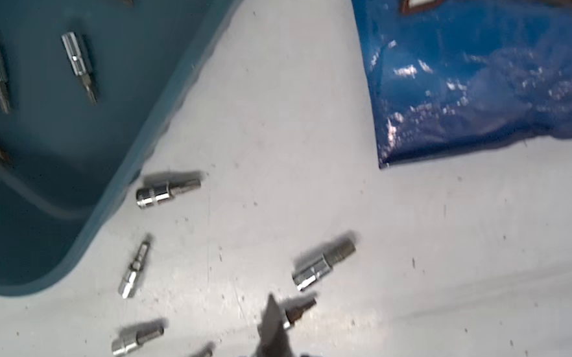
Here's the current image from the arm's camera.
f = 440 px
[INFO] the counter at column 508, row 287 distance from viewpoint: 24 cm.
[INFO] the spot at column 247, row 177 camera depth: 24 cm.
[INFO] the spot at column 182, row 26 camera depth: 23 cm.
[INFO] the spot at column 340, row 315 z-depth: 26 cm.
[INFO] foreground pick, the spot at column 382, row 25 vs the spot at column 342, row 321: The spot at column 382, row 25.
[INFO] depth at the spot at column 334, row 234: 24 cm.
